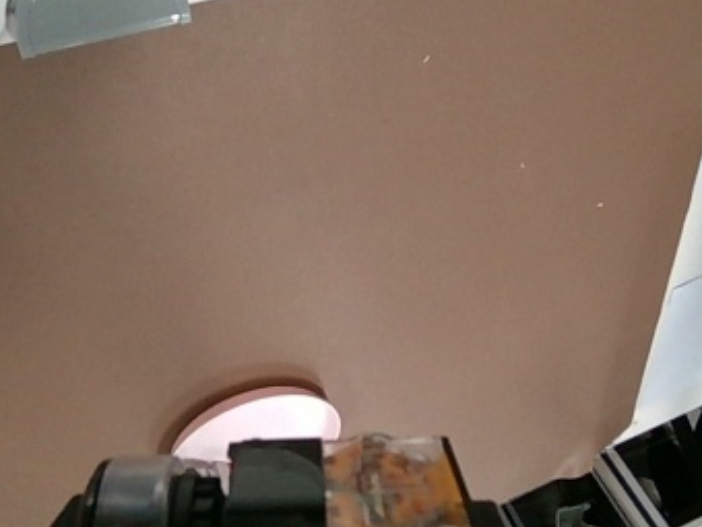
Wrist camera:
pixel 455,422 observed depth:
38.5 inches
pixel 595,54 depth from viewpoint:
24.8 inches
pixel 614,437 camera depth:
47.7 inches
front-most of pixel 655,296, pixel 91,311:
pixel 91,311
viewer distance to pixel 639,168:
29.9 inches
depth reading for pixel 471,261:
29.9 inches
